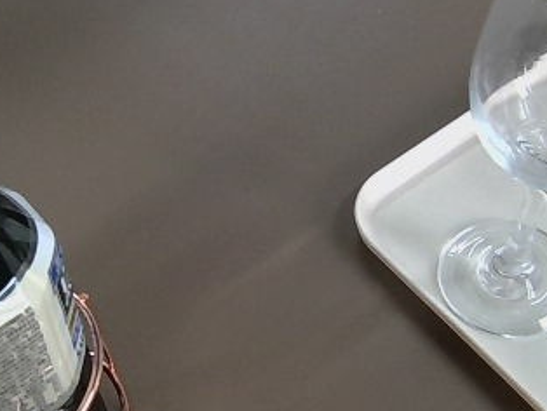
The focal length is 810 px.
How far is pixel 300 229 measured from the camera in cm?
45.0

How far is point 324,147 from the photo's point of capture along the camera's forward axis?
1.583 ft

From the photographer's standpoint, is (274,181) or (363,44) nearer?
(274,181)

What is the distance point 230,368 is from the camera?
0.402 metres

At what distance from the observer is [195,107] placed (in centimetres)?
50.9

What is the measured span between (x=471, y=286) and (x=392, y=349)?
53 mm

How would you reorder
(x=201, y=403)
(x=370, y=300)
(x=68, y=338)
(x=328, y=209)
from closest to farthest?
1. (x=68, y=338)
2. (x=201, y=403)
3. (x=370, y=300)
4. (x=328, y=209)

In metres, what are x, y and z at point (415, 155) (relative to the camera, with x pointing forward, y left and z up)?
(0.461, -0.080, 0.028)

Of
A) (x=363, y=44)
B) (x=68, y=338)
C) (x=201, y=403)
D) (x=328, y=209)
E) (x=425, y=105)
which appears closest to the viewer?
(x=68, y=338)

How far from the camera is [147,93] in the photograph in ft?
1.699

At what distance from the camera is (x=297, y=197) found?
46.2 cm

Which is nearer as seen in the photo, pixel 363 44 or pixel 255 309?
pixel 255 309

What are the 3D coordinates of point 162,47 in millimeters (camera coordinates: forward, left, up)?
(541, 74, 105)

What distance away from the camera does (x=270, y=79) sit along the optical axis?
20.38 inches

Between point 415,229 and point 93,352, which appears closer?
point 93,352

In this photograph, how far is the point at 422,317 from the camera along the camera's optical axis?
413mm

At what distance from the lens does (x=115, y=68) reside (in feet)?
1.750

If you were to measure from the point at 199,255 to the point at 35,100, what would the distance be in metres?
0.168

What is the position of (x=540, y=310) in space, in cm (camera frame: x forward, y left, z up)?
(40.7, -13.3, -5.3)

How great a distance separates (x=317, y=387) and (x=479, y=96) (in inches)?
6.60

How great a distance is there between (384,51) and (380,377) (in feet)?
0.737

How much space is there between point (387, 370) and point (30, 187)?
237mm

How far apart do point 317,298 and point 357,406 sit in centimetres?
6.3
